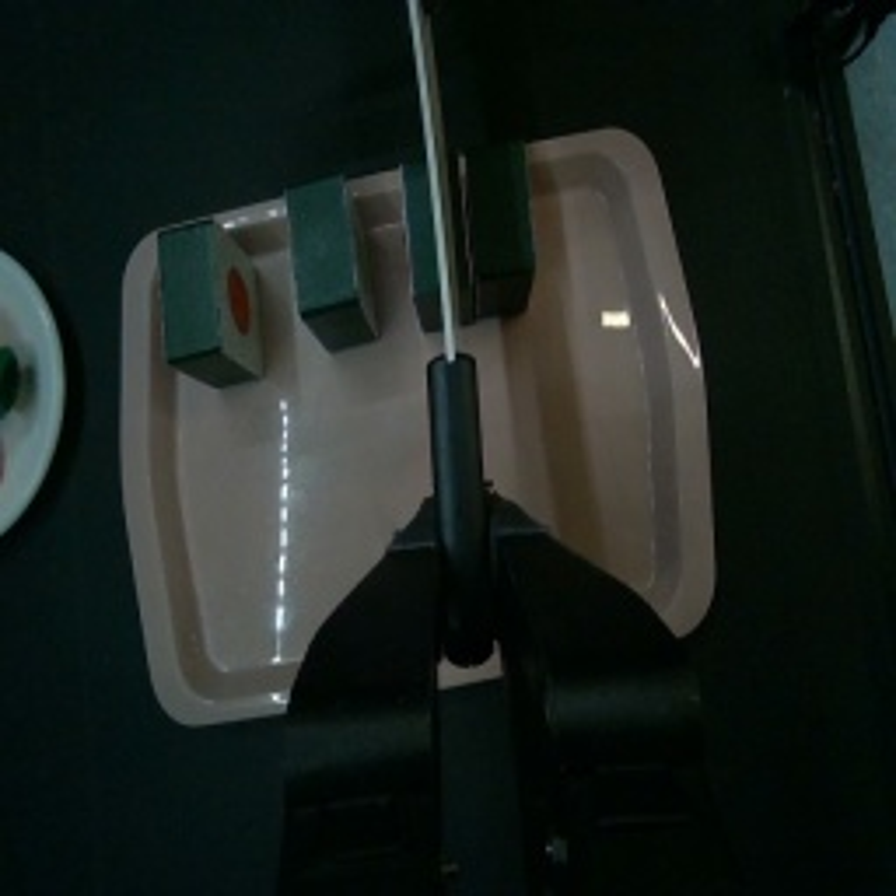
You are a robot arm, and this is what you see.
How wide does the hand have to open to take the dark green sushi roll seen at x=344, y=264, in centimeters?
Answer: 2.4 cm
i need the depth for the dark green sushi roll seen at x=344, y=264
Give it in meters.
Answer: 0.186 m
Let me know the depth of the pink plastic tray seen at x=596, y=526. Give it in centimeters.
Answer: 20.8 cm
